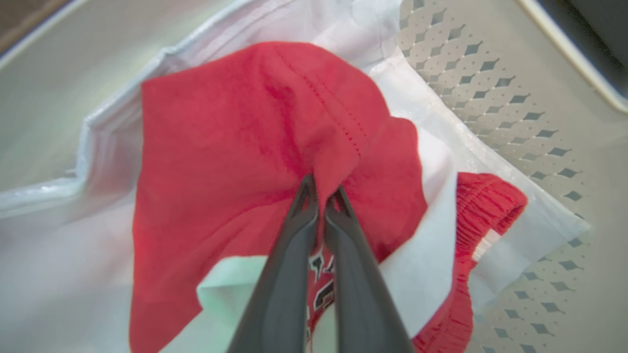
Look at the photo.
Input: Estimate the extra distance from the camera to point [386, 57] compared with point [518, 106]. Tell me briefly.
Output: Close to 0.025 meters.
Input: For point [517, 123] and point [261, 26], which is farther from the camera? Answer in a sentence.
Output: Point [517, 123] is more distant.
Input: How far back from the lens is point [573, 54]? Answer in a sentence.
Output: It's about 0.098 meters away.
Input: Range to point [400, 92]? Tell me briefly.
Output: Looks like 0.167 meters.
